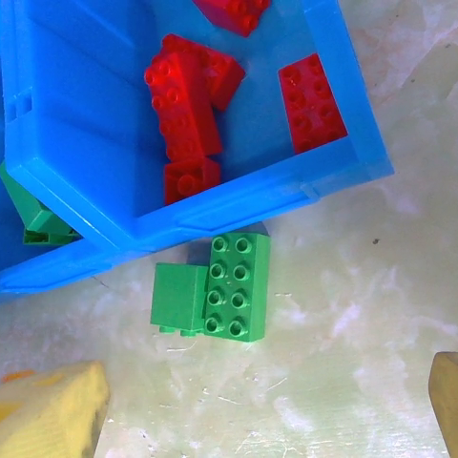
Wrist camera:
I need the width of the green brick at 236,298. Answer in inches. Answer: About 1.4 in.
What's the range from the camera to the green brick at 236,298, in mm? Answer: About 219 mm.
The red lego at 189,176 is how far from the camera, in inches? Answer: About 9.2 in.
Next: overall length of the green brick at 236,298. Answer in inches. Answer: About 2.4 in.
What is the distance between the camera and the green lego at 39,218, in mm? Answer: About 248 mm.
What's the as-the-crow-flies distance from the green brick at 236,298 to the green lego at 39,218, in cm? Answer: About 14.6 cm.
